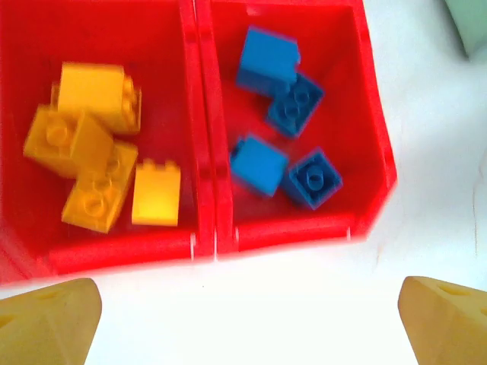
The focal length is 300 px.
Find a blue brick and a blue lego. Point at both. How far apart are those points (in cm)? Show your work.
Blue brick: pixel (312, 180), depth ≈ 22.8 cm
Blue lego: pixel (290, 112), depth ≈ 25.2 cm
Gap in the image plane ≈ 5.9 cm
Depth gap = 25.2 - 22.8 = 2.4 cm
Straight-line distance = sqrt(gap in the image plane^2 + depth gap^2) = sqrt(5.9^2 + 2.4^2) = 6.4 cm
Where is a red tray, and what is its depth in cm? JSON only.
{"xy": [347, 125], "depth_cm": 23.3}
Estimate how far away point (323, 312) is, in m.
0.255
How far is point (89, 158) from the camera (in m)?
0.195
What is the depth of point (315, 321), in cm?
25.3
